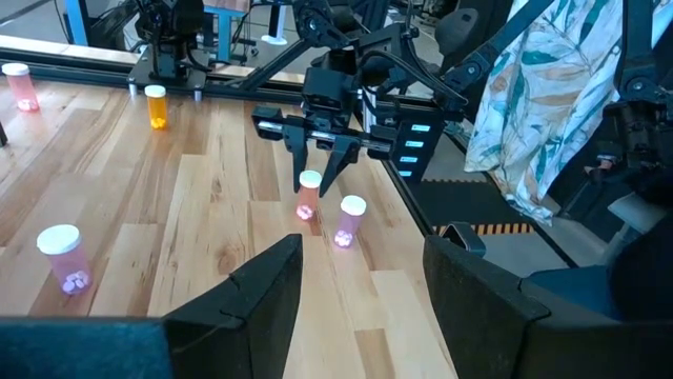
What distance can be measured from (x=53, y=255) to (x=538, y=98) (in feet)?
8.14

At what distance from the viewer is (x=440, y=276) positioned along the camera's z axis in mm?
93

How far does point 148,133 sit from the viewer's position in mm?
511

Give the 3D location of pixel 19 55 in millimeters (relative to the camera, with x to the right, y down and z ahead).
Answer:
(-551, -236, 583)

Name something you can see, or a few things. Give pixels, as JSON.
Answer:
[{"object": "table", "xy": [276, 234]}]

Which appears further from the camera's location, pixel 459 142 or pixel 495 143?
pixel 459 142

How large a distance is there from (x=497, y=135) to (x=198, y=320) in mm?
2657

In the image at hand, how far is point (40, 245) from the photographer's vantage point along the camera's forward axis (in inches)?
10.26

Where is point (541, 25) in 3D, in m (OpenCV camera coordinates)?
(1.240, -1.018, 2.063)

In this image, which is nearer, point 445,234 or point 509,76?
point 445,234

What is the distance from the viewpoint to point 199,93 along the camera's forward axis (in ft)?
2.04

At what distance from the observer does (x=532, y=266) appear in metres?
1.71

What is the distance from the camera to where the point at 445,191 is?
2069 millimetres

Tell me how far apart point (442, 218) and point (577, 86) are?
3.646ft

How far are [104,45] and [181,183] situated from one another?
1695 mm

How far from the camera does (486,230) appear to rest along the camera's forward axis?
1.85 m

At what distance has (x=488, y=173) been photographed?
93.26 inches

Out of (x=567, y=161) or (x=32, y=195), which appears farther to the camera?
(x=567, y=161)
